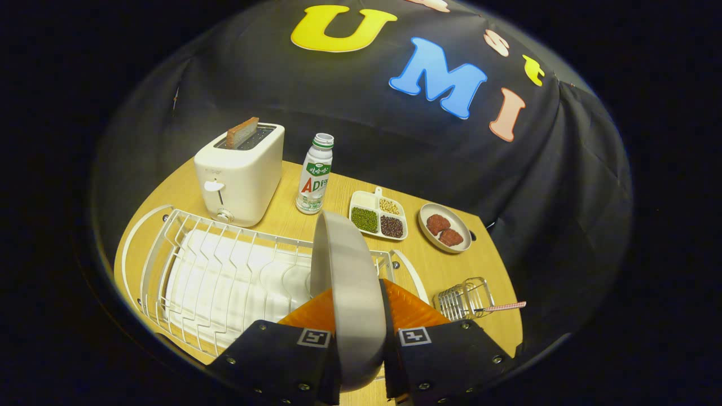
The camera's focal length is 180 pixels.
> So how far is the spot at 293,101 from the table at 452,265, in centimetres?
69.6 cm
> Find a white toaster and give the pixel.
240,172
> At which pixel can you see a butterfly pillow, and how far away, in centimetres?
Not in the image
